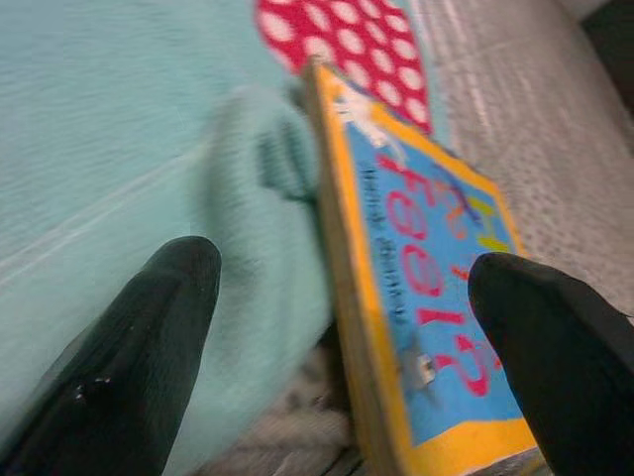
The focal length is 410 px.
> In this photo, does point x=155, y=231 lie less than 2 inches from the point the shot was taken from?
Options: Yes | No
No
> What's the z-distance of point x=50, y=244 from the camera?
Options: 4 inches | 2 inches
4 inches
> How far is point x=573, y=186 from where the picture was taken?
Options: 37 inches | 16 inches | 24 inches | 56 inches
16 inches
